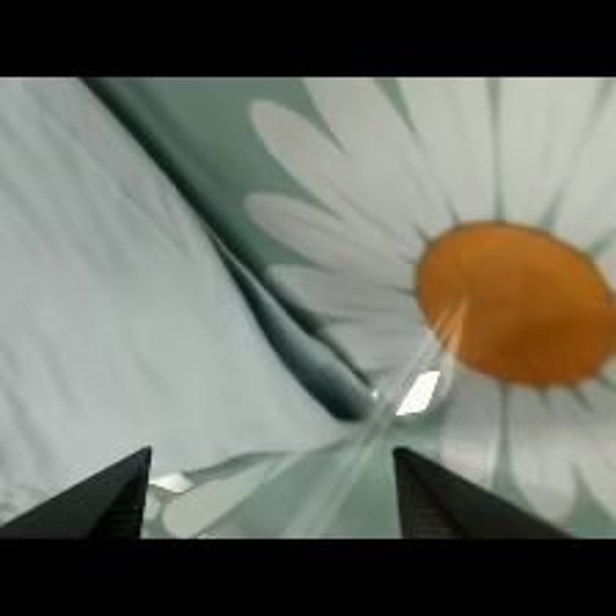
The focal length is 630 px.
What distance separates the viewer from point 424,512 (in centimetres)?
16.9

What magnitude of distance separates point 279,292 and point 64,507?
0.081m

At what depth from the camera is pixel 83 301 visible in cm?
25.7

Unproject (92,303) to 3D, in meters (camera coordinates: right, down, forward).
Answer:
(-0.071, -0.015, 0.254)

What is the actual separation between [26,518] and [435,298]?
4.20 inches

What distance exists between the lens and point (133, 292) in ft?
0.754

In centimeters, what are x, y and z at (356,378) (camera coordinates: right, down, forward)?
(2.7, 1.1, 19.0)

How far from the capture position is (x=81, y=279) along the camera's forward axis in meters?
0.245

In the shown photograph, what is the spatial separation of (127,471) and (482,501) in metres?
0.092

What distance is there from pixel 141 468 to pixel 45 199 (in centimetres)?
10.3

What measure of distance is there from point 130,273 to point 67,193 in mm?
33

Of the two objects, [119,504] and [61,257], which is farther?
[61,257]

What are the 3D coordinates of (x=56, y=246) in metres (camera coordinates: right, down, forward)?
(-0.080, -0.036, 0.238)

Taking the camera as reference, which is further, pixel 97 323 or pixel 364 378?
pixel 97 323

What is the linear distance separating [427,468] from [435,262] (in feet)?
0.205

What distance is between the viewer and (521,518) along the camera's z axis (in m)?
0.142

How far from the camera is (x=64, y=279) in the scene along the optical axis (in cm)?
25.3

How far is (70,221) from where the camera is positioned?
221 millimetres

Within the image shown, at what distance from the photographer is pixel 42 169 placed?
208mm

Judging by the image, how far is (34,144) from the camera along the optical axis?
0.201 meters

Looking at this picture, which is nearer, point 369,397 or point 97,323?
point 369,397
